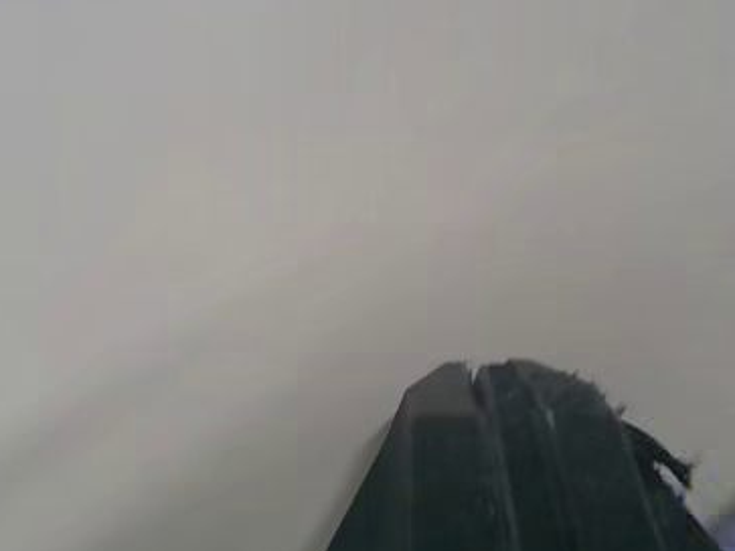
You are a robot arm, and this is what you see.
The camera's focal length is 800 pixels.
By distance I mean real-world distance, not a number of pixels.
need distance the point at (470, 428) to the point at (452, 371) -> 0.6 inches
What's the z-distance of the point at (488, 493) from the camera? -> 2.4 inches
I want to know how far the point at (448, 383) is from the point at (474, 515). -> 0.8 inches
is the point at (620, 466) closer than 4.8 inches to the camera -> yes
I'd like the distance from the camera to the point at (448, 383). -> 3.1 inches
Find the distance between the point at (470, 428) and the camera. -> 2.7 inches
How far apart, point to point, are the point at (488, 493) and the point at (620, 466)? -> 0.5 inches
